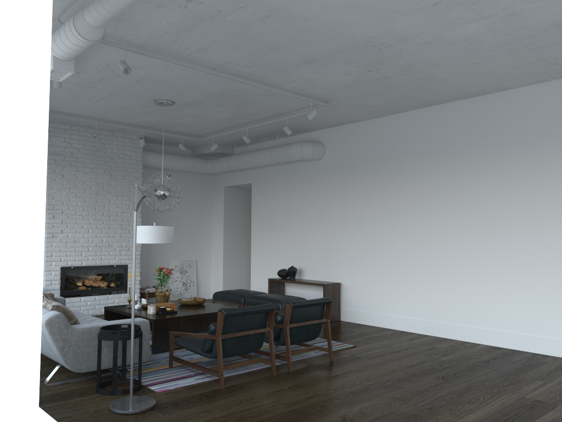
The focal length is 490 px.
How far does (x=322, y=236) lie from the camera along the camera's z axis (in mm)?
8341

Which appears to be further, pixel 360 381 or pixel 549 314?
pixel 549 314

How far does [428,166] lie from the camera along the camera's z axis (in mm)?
6924

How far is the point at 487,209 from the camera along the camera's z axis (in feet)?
20.6

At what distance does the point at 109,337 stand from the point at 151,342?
2097 mm

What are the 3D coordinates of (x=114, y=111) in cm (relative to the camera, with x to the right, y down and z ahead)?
(-251, -150, 733)

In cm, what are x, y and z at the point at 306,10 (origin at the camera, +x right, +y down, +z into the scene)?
(21, -166, 405)

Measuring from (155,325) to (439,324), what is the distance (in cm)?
378

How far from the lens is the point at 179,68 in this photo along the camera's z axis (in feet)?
17.9

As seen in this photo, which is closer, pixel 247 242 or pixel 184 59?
pixel 184 59

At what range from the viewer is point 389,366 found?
511cm

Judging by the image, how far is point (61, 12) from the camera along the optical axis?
162 inches

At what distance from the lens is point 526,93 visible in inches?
235

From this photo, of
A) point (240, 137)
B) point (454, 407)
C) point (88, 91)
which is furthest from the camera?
point (240, 137)

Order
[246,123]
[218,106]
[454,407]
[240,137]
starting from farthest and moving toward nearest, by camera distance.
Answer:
[240,137]
[246,123]
[218,106]
[454,407]

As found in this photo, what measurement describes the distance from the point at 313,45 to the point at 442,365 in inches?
141

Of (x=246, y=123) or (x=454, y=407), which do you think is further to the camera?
(x=246, y=123)

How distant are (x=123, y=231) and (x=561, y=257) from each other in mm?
6826

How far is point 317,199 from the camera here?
27.8 ft

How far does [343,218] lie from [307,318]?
10.2 feet

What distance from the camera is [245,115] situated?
7497mm

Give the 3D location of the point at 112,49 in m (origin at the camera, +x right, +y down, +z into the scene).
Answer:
(-1.69, -1.63, 4.90)

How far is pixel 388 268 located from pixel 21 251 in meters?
5.95
